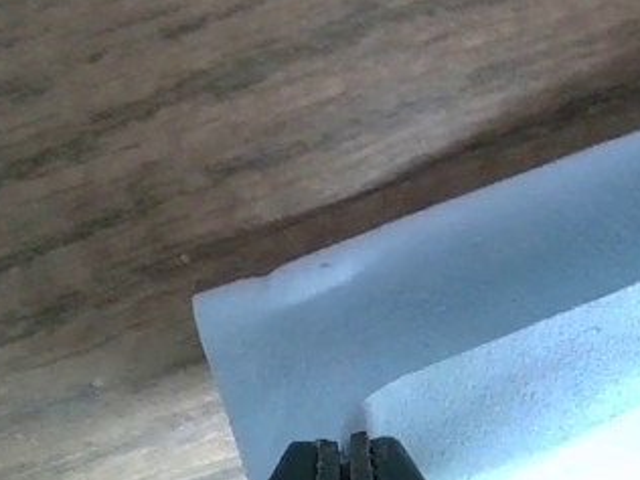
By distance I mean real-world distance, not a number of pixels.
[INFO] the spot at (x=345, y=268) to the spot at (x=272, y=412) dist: 22 mm
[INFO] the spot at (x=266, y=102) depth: 113 mm
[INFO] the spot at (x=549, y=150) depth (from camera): 121 mm
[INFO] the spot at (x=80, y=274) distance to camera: 116 mm
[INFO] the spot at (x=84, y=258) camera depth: 115 mm
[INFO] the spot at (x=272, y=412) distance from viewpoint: 108 mm
